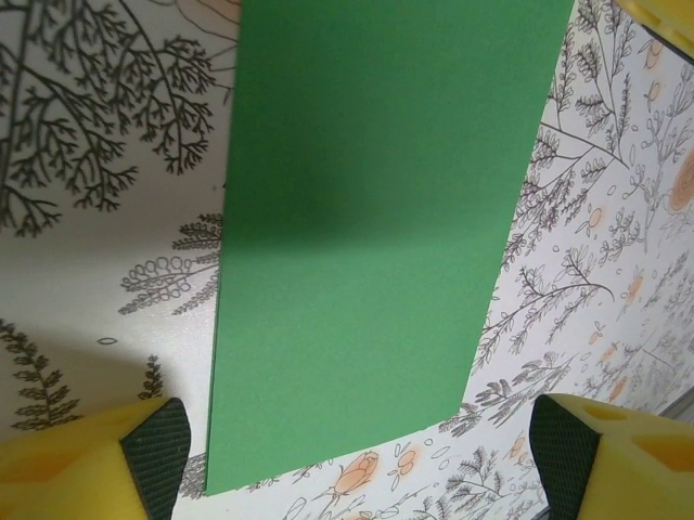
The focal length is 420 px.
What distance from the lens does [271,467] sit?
12.5 cm

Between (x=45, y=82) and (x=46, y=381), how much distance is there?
0.054 meters

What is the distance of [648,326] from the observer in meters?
0.295

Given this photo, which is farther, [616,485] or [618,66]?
[618,66]

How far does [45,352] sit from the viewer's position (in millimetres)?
78

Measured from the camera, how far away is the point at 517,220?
15.0 centimetres

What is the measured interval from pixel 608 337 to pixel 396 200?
0.211 meters

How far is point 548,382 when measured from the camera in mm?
226

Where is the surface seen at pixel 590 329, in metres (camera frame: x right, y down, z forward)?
(0.132, 0.038, 0.231)

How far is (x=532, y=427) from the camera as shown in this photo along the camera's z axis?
3.66 inches

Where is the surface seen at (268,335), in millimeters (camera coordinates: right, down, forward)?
(-21, 19, 106)

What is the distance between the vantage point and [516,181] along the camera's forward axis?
0.462 feet

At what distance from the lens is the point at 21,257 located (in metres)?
0.070

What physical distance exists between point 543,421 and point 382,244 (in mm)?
57

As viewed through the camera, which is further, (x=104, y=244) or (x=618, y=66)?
(x=618, y=66)

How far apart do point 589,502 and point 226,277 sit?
8.1 centimetres

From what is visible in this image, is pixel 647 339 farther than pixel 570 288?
Yes

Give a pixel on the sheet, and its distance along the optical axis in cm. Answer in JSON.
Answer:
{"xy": [369, 217], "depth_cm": 11.0}
